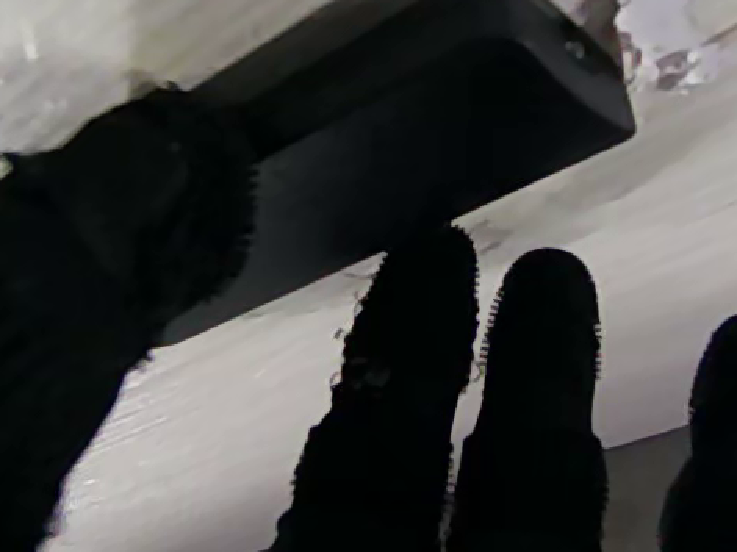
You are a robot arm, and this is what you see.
Question: Is point column 284, row 230 further away from the camera than the matte black remote seen at column 421, row 114? Format: JSON
Answer: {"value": true}

Question: is point column 313, row 60 closer than 3 inches to the camera
Format: JSON
Answer: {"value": false}

Question: Along the viewing direction, how far away is point column 462, row 146? Use inches. Format: JSON
Answer: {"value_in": 4.1}

Question: Distance of point column 216, row 168 from the lens? Use inches. Format: JSON
Answer: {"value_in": 3.7}

Question: So how far away from us is point column 434, row 43 in this picture? Use inches. Format: JSON
Answer: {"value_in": 3.5}

Question: Which has the larger depth value, point column 132, row 265 or point column 321, row 358? Format: JSON
Answer: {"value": "point column 321, row 358"}

